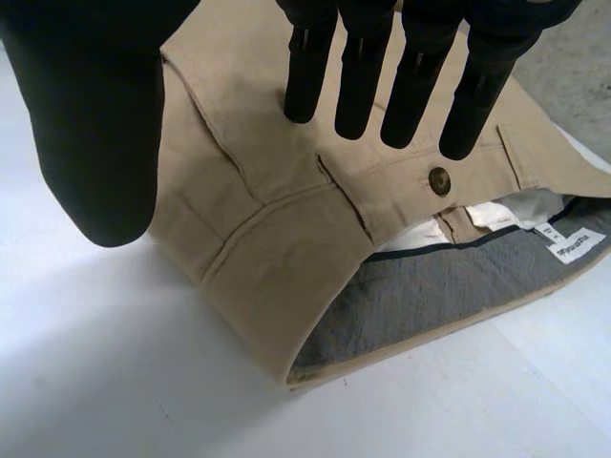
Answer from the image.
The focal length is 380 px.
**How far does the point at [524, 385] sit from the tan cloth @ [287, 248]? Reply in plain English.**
181 mm or so.

